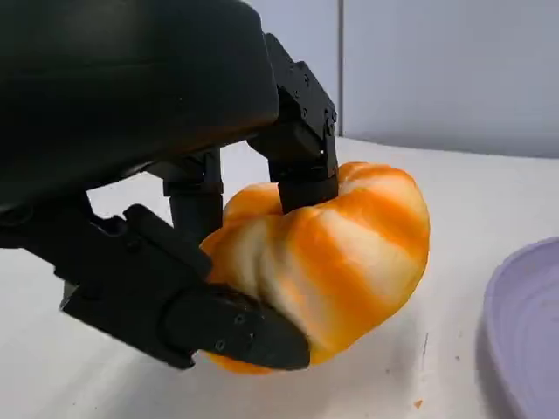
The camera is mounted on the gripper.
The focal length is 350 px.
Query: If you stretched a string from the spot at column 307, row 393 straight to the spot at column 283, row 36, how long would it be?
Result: Approximately 430 millimeters
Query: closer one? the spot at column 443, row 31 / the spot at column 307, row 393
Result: The spot at column 307, row 393
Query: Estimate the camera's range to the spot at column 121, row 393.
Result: Approximately 169 millimeters
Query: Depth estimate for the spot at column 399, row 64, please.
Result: Approximately 405 millimeters
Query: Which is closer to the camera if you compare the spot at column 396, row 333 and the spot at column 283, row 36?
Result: The spot at column 396, row 333
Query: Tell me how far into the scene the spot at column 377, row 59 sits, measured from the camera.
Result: Approximately 414 millimeters
